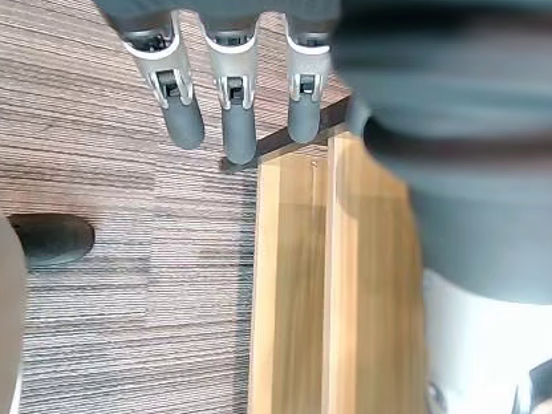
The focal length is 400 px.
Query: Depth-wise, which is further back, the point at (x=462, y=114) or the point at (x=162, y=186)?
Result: the point at (x=162, y=186)
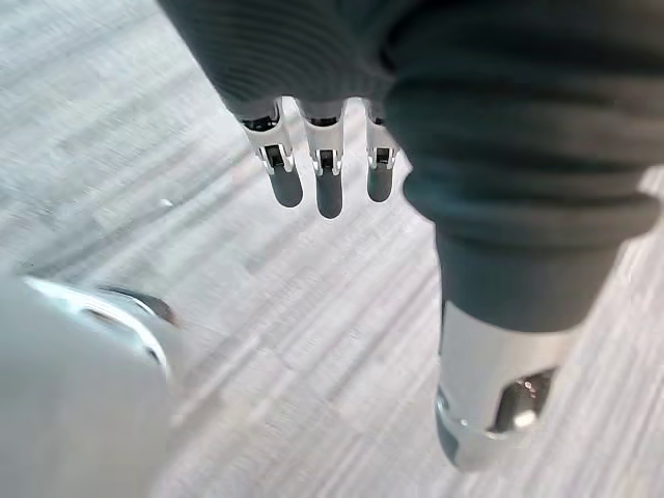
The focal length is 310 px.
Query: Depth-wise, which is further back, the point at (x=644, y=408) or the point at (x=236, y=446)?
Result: the point at (x=644, y=408)
